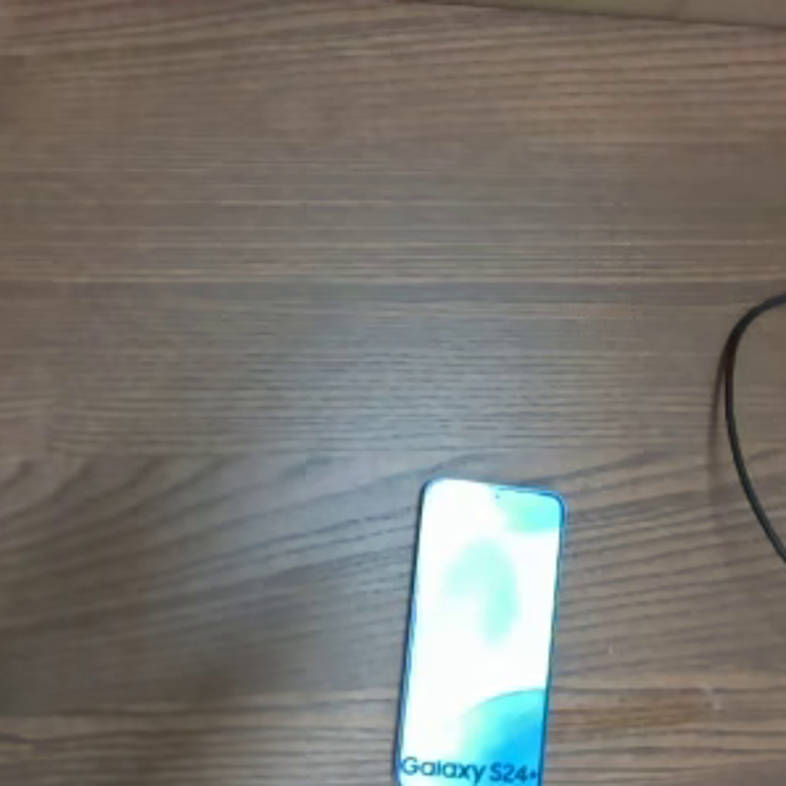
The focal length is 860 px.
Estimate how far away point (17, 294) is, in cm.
42.9
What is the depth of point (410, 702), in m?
0.431
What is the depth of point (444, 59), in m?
0.479
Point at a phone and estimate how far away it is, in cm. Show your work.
Pixel: (491, 526)
Edges: (411, 635), (553, 647)
Apparent span = √((553 − 411)² + (647 − 635)²) = 143 px
Physical span ≈ 7.5 cm
Depth = focal length × physical span / apparent span = 860 × 7.5 / 143 = 45.1 cm
